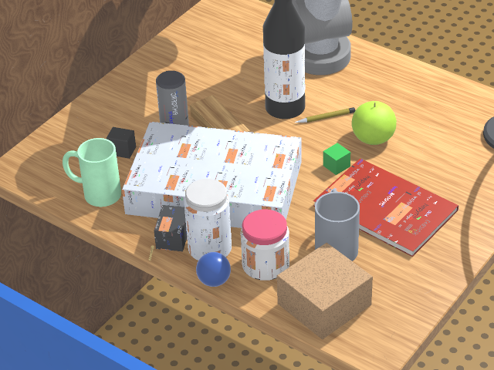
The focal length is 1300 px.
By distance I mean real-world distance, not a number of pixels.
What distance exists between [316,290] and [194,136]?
0.44m

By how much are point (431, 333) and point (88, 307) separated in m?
1.11

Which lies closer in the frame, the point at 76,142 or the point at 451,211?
the point at 451,211

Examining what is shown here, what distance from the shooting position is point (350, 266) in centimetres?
205.6

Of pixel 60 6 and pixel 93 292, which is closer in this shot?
pixel 60 6

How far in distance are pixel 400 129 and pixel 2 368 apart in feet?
2.91

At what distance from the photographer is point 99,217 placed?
2.26 m

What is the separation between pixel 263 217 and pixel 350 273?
17.1 centimetres

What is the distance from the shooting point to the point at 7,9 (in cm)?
232.4

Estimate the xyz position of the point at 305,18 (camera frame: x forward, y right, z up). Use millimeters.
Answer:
(2464, 111, 318)

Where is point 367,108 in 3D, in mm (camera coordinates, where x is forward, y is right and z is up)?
(2342, 217, 139)

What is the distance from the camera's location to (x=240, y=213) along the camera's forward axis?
2.20 metres

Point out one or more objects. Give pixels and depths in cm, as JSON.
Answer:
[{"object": "mug", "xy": [337, 223], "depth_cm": 208.5}, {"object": "can", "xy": [172, 98], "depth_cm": 232.6}]

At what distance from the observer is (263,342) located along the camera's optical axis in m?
2.96

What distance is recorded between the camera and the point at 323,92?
8.197 feet

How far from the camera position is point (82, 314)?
9.611 feet

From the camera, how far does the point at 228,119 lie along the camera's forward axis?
240.2 cm

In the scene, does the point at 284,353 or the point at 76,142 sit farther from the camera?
the point at 284,353
